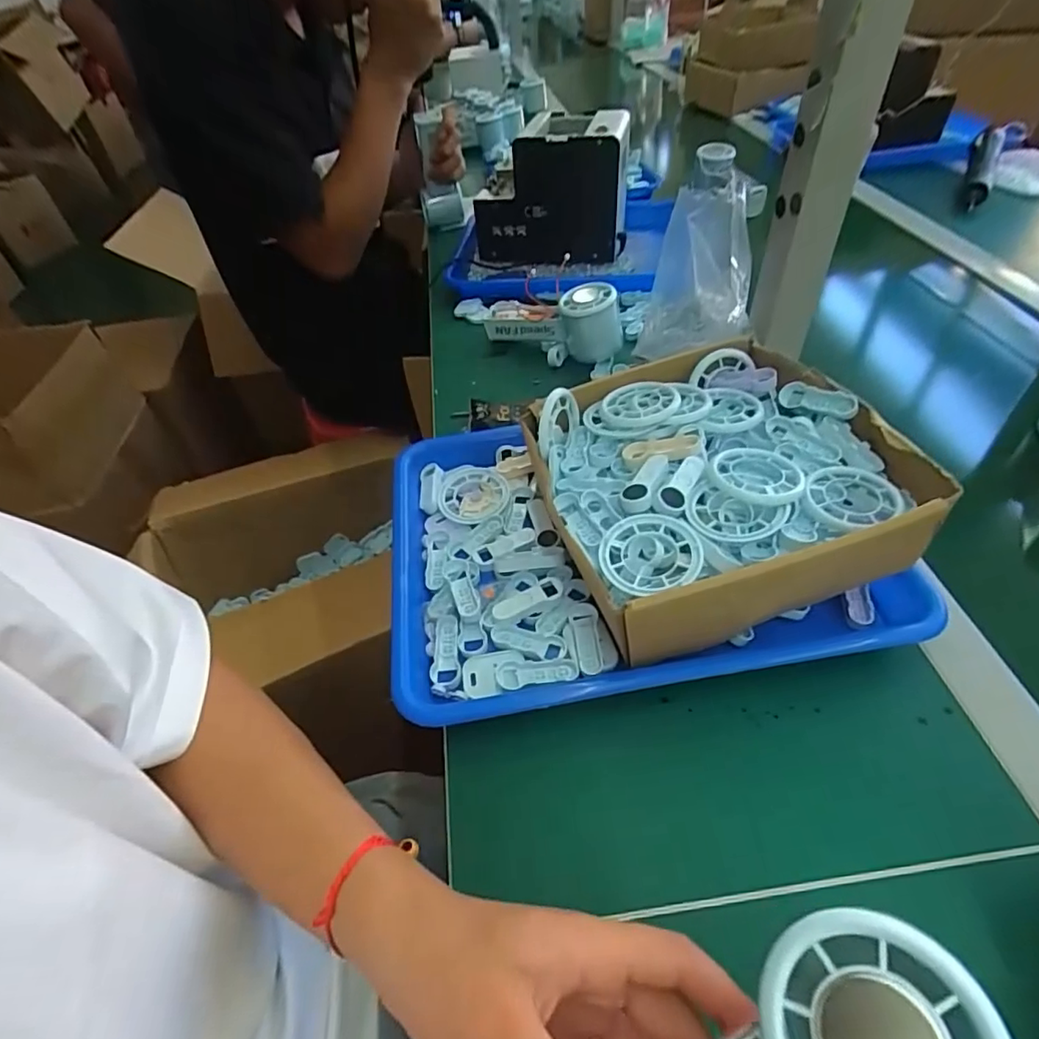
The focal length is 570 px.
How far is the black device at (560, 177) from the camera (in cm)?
72.3
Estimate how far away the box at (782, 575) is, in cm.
37.9
